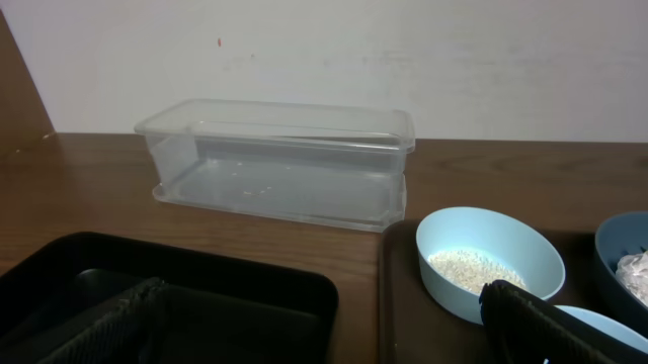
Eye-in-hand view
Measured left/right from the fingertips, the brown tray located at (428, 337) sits 8.3 centimeters to the right.
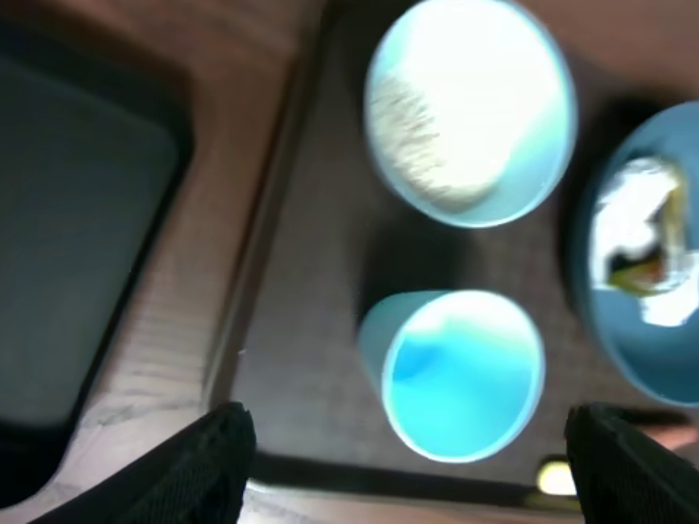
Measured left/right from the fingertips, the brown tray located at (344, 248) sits 3.6 centimeters to the left.
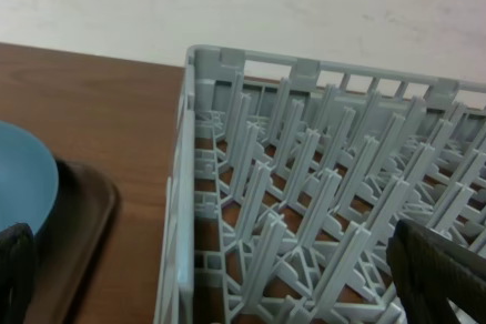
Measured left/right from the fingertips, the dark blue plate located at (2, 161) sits 18.2 centimeters to the left.
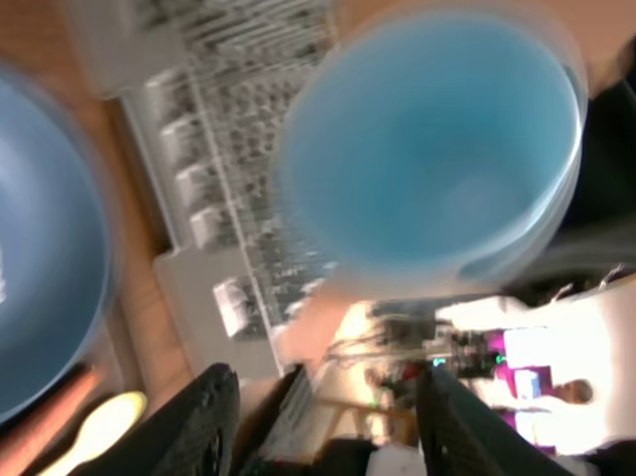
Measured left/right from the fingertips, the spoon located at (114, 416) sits 16.8 centimeters to the left.
